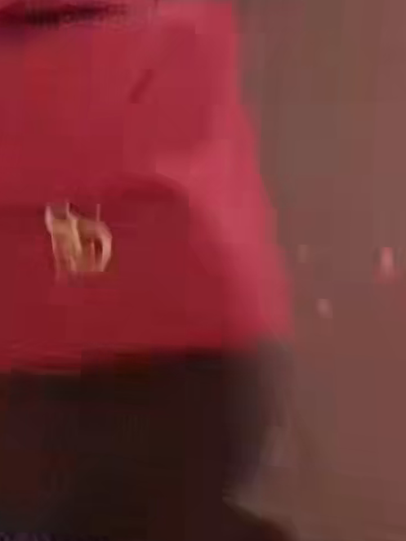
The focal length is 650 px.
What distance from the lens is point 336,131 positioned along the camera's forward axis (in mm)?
395

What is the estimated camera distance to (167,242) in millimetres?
302

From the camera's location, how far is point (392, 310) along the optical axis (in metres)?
0.39

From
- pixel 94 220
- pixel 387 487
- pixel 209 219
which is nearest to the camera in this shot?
pixel 94 220

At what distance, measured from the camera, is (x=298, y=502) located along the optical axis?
40.0 centimetres

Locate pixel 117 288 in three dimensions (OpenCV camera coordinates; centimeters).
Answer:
(-3.9, 0.7, 29.3)

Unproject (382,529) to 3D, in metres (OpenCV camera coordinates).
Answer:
(0.090, 0.132, 0.382)

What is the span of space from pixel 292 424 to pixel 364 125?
0.18m

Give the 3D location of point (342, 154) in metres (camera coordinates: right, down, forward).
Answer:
(0.080, -0.070, 0.396)

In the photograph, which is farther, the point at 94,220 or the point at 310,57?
the point at 310,57

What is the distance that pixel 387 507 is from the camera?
381mm

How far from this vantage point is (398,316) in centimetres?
38.4

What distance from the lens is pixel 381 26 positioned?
374mm

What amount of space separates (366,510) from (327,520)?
0.88 inches

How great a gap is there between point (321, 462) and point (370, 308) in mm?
91

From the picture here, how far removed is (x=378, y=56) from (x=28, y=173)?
21.8 centimetres

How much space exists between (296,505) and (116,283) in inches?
7.38

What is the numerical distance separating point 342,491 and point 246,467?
5.4cm

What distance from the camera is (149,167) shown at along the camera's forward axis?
0.29m

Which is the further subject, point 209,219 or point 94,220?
point 209,219

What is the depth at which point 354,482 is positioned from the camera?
39.0cm

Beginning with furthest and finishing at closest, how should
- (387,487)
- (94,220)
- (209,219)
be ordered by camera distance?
(387,487) → (209,219) → (94,220)

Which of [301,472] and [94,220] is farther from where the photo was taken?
[301,472]
